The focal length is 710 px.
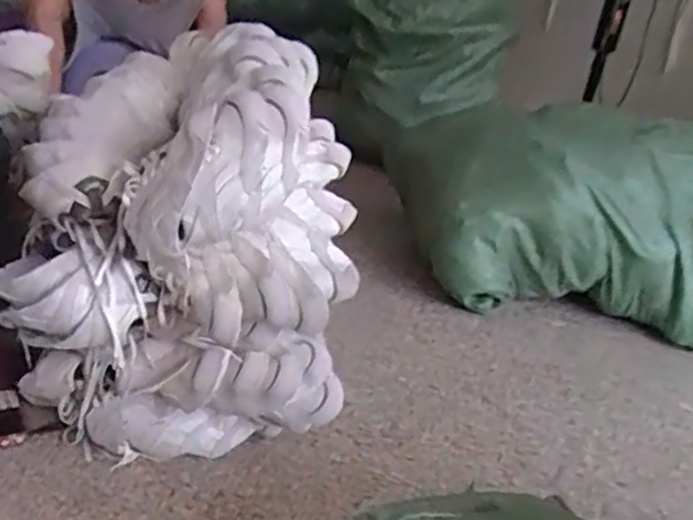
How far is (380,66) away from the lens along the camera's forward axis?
97.29 inches

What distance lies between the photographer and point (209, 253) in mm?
903

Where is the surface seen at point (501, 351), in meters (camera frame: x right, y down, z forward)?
(0.331, 0.197, 1.565)

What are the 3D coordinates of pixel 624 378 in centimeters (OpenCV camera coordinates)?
(57.8, 24.9, 154.2)

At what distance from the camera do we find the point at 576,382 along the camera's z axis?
148.8 centimetres

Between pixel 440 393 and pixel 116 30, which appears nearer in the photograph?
pixel 440 393

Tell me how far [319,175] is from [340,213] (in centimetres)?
6.6

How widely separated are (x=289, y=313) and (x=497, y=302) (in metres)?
0.85

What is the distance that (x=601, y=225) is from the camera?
5.172 feet

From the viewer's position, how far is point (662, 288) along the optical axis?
5.344 feet

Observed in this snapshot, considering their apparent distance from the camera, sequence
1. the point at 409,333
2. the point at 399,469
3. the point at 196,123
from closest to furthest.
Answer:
the point at 196,123
the point at 399,469
the point at 409,333

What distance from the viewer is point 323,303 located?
99.5cm

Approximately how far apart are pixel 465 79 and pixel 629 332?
1.16m

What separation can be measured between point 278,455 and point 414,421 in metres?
0.28

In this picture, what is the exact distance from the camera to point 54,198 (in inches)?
33.99

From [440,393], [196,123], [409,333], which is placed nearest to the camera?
[196,123]

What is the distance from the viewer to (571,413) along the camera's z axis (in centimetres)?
138.7

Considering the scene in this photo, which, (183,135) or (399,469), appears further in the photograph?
(399,469)

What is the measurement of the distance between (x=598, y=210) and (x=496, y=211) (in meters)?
0.21

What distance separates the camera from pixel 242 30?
1070 mm

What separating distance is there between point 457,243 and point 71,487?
3.167 ft

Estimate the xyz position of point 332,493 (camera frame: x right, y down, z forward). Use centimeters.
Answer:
(-2.2, 36.0, 109.5)

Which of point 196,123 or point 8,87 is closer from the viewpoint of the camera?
point 196,123
